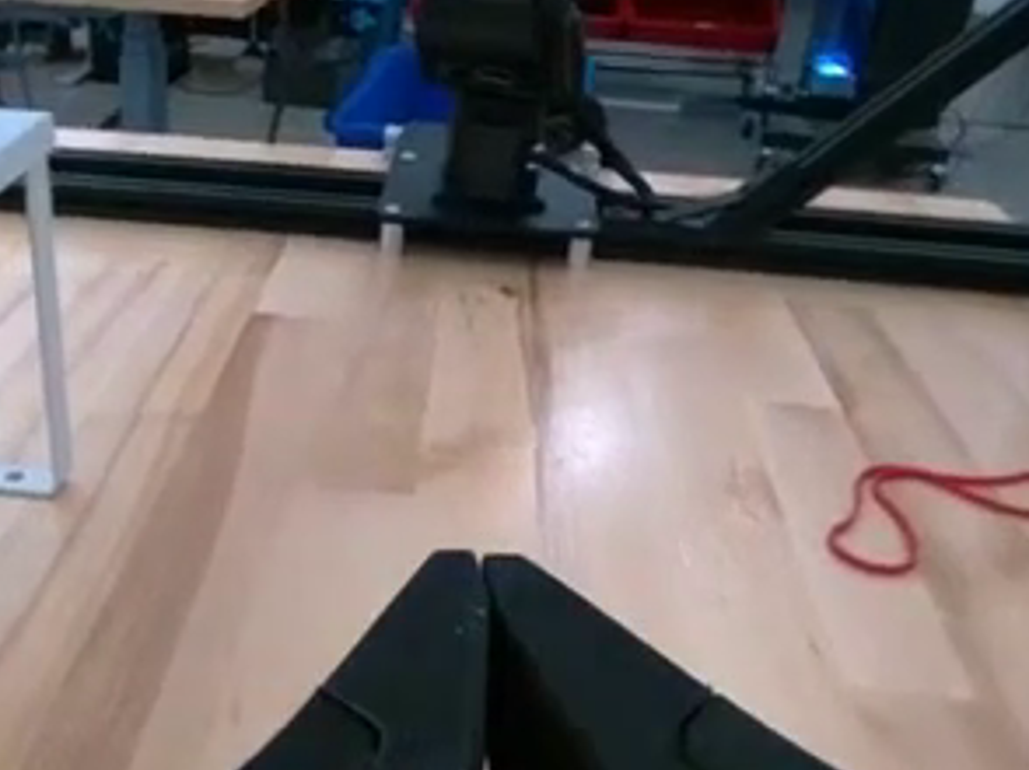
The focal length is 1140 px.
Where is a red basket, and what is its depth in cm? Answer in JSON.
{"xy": [708, 8], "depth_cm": 373.5}
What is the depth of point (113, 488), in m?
0.422
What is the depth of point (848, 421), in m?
0.494
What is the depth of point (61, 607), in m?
0.359
